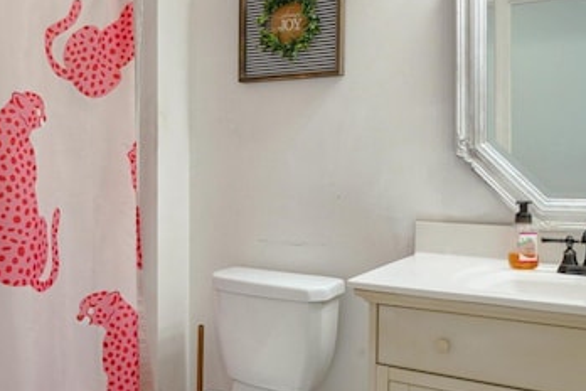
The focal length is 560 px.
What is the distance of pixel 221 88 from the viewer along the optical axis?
2087mm

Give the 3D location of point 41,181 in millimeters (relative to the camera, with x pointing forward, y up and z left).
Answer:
(1665, 45, 767)

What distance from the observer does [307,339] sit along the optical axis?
1.71 m

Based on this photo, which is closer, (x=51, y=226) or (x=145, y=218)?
(x=51, y=226)

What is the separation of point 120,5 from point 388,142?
3.43 feet

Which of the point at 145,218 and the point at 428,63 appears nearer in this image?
the point at 428,63

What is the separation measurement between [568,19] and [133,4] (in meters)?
1.42

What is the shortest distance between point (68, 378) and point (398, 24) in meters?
1.54

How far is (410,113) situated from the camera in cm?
176

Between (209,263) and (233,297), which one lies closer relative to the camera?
(233,297)

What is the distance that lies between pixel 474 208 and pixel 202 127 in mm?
1038

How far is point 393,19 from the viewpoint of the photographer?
177 cm

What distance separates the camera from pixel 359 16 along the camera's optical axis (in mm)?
1822

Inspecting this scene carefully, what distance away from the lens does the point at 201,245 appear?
2.16 m

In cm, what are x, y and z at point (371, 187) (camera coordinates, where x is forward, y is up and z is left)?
(182, 3, -25)

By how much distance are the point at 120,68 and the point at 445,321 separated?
4.42ft

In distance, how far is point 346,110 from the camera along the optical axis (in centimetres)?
186

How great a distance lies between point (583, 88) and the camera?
5.01 ft

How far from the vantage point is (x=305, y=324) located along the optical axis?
5.59 ft

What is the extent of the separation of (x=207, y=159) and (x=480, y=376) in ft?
4.18

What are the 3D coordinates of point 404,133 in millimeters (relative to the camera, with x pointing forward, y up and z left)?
(1766, 197, -351)
